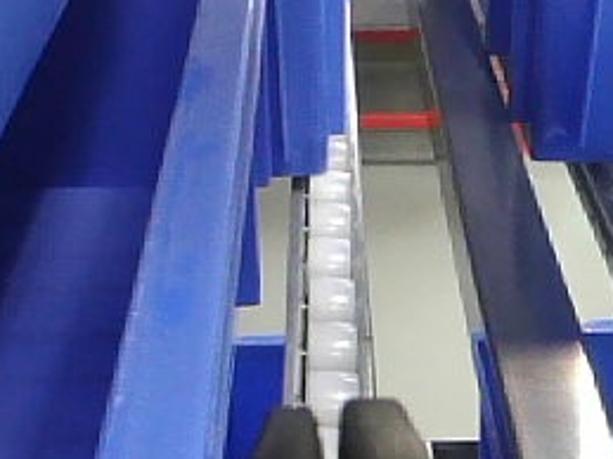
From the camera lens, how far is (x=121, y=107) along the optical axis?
0.56m

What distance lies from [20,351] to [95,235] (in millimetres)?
93

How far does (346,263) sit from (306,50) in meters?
0.11

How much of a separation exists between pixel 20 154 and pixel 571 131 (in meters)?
0.28

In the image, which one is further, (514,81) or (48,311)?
(514,81)

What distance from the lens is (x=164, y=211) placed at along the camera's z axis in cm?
24.4

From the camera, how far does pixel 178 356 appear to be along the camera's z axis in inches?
7.84

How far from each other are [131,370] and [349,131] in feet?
1.55

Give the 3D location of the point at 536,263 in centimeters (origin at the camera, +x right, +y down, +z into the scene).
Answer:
(9.6, 1.5, 49.0)

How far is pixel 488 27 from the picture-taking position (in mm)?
712

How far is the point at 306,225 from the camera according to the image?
578mm

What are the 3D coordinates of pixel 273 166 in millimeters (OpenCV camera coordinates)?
(-17, -33, 614)

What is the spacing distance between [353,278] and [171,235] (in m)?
0.32

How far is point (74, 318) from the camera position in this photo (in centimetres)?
48.1

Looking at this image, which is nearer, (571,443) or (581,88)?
(571,443)

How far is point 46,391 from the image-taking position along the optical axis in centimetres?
44.1

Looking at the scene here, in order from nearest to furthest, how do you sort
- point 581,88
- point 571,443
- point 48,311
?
point 571,443 < point 48,311 < point 581,88

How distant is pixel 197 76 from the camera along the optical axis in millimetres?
307

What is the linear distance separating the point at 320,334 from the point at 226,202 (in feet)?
0.86

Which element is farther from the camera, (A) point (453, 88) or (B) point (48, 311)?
(A) point (453, 88)

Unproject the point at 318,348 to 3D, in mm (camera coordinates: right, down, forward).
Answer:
(5, 51, 497)

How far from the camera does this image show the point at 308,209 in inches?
23.23

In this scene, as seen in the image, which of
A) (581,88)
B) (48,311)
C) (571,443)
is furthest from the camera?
(581,88)
